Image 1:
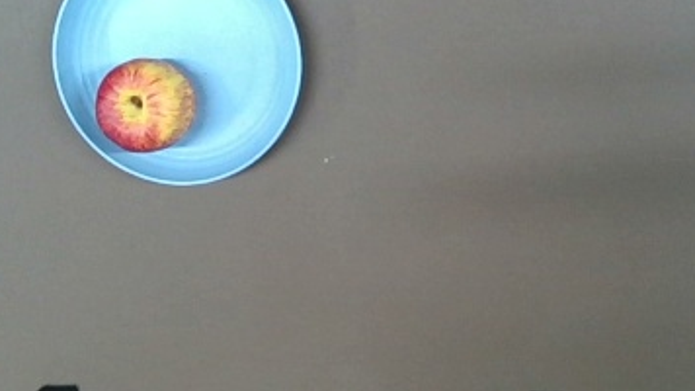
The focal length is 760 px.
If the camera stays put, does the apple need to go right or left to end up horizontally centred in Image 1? right
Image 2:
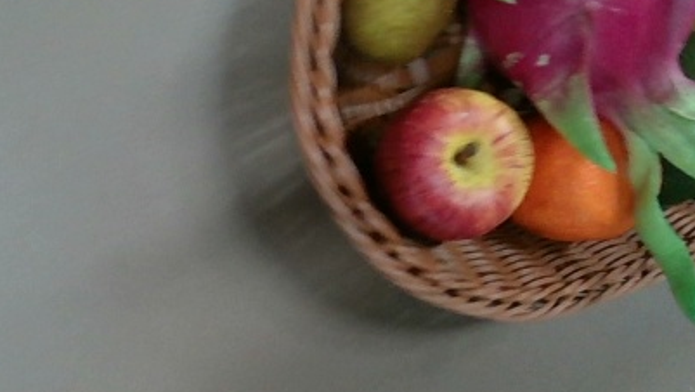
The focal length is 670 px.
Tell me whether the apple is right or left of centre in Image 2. right
